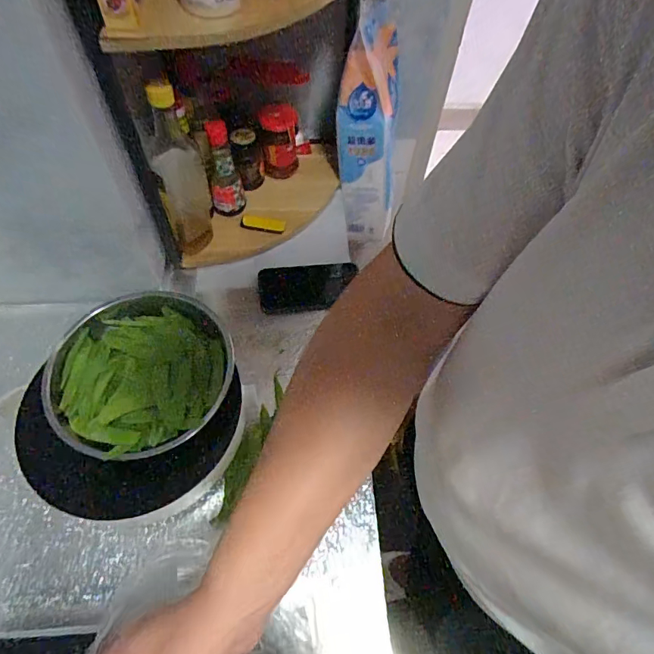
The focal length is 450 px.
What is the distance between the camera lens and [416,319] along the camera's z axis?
0.33 metres

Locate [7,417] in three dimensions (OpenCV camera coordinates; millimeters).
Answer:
(-411, 117, 585)

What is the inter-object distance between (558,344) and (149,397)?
0.43m

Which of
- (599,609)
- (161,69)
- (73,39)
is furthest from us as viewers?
(161,69)

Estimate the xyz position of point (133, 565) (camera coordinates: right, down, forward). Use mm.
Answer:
(-219, 270, 515)

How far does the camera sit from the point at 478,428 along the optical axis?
0.31 meters

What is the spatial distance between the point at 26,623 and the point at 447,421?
0.49 metres

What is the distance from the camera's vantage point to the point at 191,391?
0.53 metres

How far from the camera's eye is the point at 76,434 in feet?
1.62

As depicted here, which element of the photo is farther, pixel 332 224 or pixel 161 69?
pixel 332 224

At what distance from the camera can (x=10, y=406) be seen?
58.6cm

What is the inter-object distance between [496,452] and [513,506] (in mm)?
35

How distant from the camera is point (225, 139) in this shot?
0.70 m

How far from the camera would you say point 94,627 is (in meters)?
0.48

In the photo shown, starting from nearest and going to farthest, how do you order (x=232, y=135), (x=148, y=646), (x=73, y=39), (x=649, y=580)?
(x=649, y=580) < (x=148, y=646) < (x=73, y=39) < (x=232, y=135)

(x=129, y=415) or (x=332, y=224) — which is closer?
(x=129, y=415)

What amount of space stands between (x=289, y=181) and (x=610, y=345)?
68.4cm

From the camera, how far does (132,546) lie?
524 millimetres

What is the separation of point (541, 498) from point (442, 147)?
2.863ft

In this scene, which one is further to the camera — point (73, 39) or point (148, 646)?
point (73, 39)

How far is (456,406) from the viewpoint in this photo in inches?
12.99

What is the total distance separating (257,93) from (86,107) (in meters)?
0.27

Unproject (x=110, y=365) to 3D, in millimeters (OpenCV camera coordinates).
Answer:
(-249, 44, 521)
